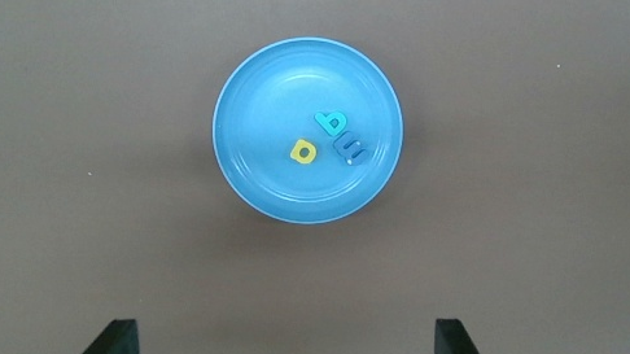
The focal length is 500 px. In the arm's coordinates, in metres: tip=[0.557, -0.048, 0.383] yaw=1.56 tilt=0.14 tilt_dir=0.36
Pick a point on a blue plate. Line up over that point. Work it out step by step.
Blue plate: pixel (309, 118)
Spot straight below the gripper: (291, 119)
Offset right in the image ≈ 0.019 m
Offset up in the image ≈ 0.000 m
Image right, in the arm's axes = (cos(yaw), sin(yaw)) = (cos(1.56), sin(1.56)) = (0.011, 1.000)
Image up, in the arm's axes = (-sin(yaw), cos(yaw)) = (-1.000, 0.011)
Move = offset right * image right + offset up * image up = 0.019 * (0.011, 1.000) + 0.000 * (-1.000, 0.011) = (0.000, 0.019) m
Target = tip + move = (0.557, -0.048) + (0.000, 0.019) = (0.557, -0.029) m
Length of the move = sqrt(0.000^2 + 0.019^2) = 0.019 m
Lined up before moving (within 0.02 m)? 0.019 < 0.02, so yes
